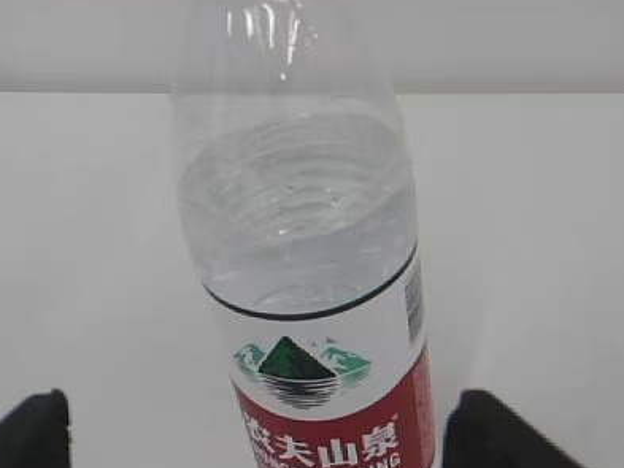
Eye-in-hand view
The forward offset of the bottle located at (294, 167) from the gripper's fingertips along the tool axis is 9 cm.
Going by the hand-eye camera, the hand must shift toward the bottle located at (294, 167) up.
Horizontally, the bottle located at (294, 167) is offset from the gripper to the right.
